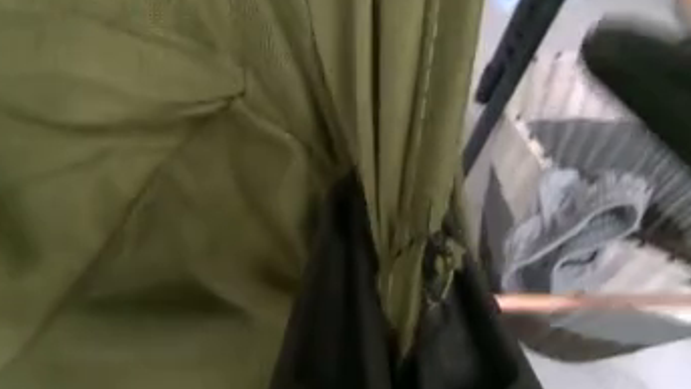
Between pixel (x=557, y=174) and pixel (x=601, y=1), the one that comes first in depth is pixel (x=557, y=174).
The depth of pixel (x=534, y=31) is 76.0 centimeters.
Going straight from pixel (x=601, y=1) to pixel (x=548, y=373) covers 98.6 centimeters.
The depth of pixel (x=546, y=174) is 82.9 centimeters.
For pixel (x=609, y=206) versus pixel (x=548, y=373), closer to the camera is pixel (x=609, y=206).
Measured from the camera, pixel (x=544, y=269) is 81.6 centimeters away.
